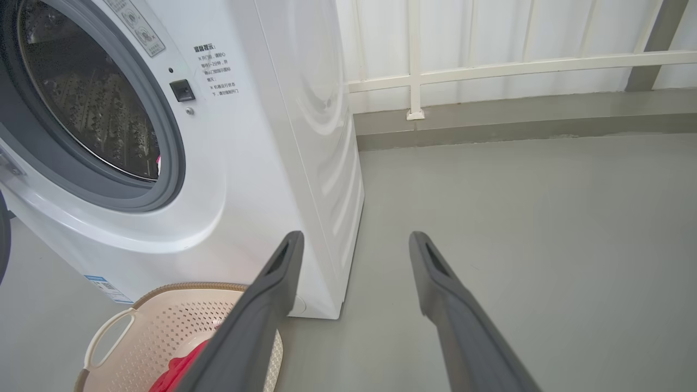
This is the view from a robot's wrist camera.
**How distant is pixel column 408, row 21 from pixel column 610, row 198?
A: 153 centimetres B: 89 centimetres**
B

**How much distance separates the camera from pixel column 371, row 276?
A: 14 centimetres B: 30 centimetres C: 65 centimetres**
C

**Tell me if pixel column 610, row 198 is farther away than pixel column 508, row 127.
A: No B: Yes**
A

